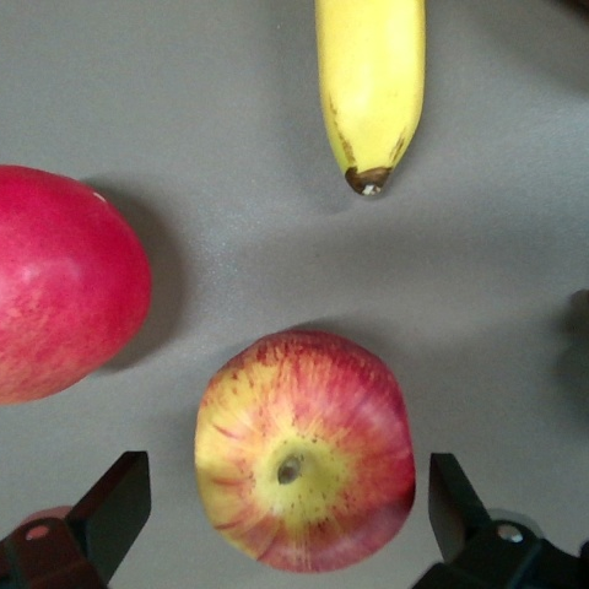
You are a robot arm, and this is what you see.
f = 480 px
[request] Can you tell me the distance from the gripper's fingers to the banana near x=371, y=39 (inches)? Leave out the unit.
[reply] 5.8
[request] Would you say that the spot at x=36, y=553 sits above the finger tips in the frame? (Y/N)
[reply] N
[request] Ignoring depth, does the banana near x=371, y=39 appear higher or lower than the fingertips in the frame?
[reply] higher
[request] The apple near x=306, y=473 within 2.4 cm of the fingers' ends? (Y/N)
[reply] N
